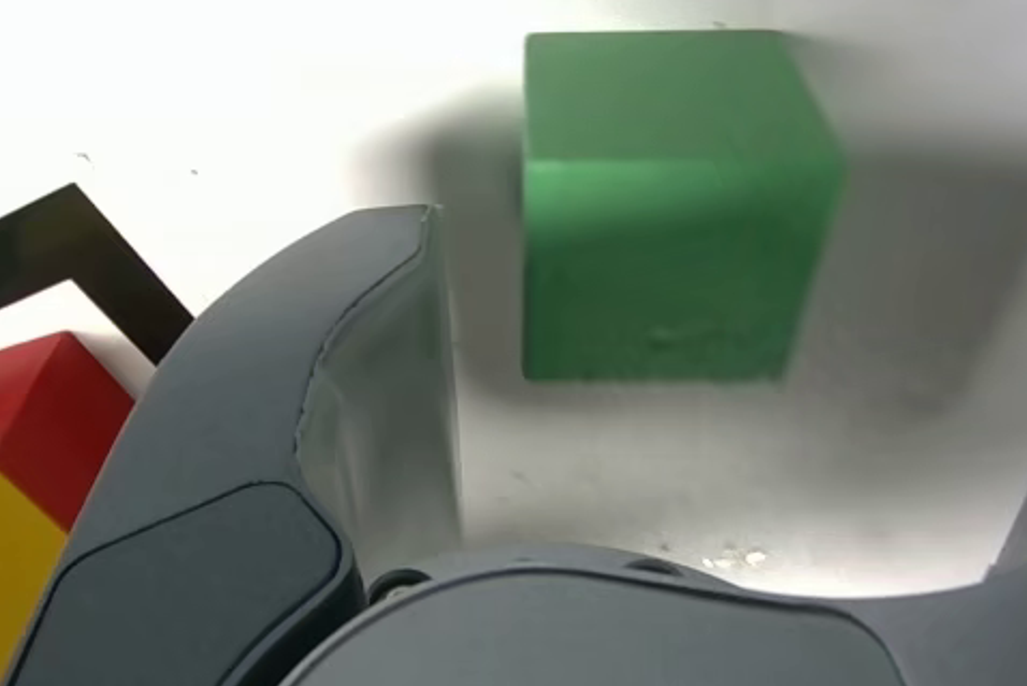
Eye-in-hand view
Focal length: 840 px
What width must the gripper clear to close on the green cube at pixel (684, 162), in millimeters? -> 38mm.
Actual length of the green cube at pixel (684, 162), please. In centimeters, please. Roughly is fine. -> 5cm.
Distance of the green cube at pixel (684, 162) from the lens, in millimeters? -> 104mm.
